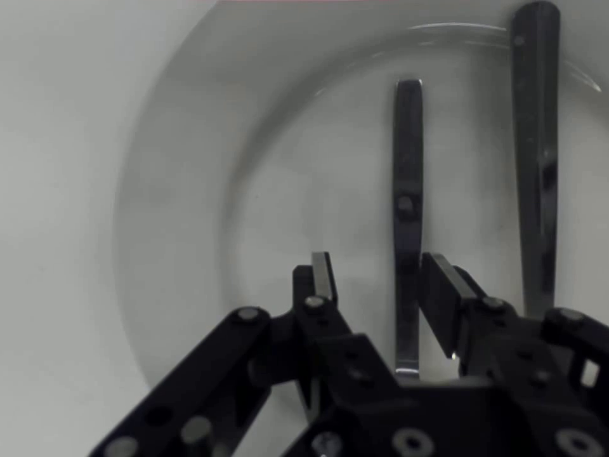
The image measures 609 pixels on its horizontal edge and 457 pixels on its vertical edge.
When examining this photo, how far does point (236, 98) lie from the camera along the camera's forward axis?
0.560 ft

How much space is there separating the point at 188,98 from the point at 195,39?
0.071 feet

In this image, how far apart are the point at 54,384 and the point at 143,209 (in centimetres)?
10.9

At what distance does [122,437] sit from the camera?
78mm

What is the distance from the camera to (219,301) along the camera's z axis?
187 mm

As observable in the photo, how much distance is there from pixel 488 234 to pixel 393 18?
92 millimetres

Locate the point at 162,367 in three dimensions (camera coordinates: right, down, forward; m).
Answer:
(-0.060, 0.059, 0.182)

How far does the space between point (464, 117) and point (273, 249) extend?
0.307 ft

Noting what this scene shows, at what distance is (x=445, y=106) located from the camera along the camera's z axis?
0.17 m

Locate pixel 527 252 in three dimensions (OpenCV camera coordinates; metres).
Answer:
(0.085, 0.009, 0.170)

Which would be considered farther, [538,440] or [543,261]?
[543,261]

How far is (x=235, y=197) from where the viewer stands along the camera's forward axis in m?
0.18

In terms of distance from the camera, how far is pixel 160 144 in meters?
0.17

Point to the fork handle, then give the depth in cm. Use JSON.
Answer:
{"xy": [535, 146], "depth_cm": 16.1}

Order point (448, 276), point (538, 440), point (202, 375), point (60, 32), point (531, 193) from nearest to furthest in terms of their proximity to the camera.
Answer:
1. point (538, 440)
2. point (202, 375)
3. point (448, 276)
4. point (531, 193)
5. point (60, 32)

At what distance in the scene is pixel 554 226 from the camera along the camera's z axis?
168mm

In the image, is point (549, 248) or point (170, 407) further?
point (549, 248)

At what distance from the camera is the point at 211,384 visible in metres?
0.09

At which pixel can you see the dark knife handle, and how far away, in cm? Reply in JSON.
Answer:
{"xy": [409, 158], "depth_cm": 17.4}
